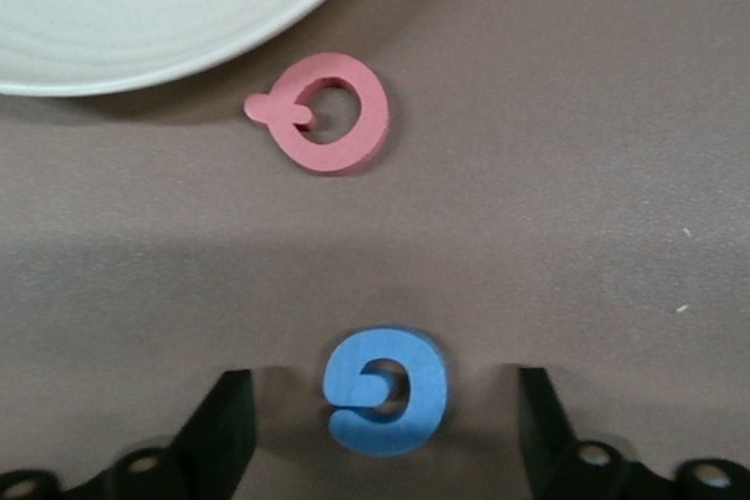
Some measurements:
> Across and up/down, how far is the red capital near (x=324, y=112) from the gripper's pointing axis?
1.7 centimeters left, 7.6 centimeters up.
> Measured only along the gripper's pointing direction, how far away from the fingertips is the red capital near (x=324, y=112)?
1.3 centimeters.
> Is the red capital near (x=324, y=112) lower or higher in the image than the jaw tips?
Higher.
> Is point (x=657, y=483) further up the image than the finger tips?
No.
